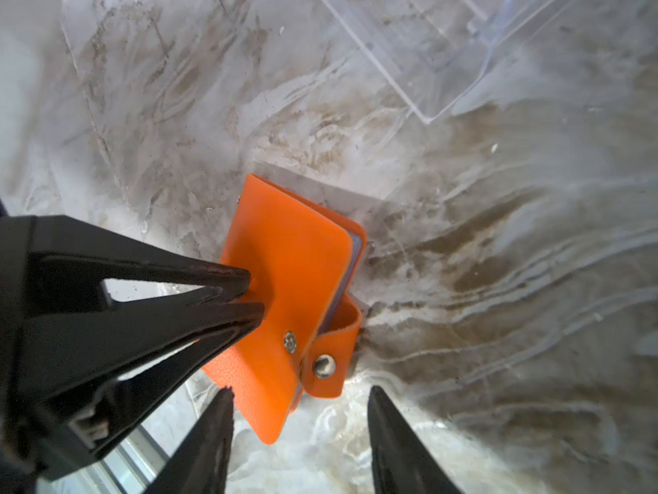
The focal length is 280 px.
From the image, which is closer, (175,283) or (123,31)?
(175,283)

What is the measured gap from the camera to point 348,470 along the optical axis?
0.135 meters

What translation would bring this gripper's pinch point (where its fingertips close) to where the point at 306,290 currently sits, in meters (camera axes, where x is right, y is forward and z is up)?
(0.000, 0.027, 0.032)

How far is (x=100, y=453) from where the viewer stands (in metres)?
0.094

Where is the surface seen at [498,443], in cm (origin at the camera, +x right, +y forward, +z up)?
(6.3, 11.1, -6.9)

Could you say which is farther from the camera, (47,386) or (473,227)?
(473,227)

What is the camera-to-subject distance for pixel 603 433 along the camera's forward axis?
0.329 ft

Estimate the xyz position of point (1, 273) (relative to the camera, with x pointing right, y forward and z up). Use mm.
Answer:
(-93, 70, -7)

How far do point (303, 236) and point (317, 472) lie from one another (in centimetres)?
11.4

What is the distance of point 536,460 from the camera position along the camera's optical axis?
0.352 feet

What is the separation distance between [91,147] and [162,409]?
20.8 centimetres

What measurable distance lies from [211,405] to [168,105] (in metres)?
0.181

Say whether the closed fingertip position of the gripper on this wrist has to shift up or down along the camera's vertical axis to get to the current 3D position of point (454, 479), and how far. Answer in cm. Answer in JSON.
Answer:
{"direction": "down", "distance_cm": 3.8}

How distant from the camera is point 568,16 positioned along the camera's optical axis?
0.100 metres

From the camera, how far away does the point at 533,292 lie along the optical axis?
0.348 feet

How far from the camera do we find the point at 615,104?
0.317 feet

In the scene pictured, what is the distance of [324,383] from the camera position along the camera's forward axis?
121 mm

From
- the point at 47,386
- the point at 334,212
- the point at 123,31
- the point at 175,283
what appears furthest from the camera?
the point at 123,31

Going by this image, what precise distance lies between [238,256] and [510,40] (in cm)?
13.9

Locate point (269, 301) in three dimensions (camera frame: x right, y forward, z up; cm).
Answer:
(-2.9, 13.1, -2.5)

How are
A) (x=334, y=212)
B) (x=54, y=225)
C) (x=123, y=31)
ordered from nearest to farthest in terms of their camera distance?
1. (x=54, y=225)
2. (x=334, y=212)
3. (x=123, y=31)

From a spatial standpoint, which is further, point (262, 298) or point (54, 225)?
point (262, 298)

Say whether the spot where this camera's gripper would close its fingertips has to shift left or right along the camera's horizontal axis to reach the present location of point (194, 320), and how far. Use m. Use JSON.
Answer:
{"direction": "left", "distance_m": 0.038}

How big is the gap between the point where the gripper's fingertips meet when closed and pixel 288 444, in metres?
0.075

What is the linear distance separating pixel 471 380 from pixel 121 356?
0.123m

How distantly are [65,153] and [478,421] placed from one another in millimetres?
357

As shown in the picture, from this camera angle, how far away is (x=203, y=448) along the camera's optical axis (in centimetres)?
6.5
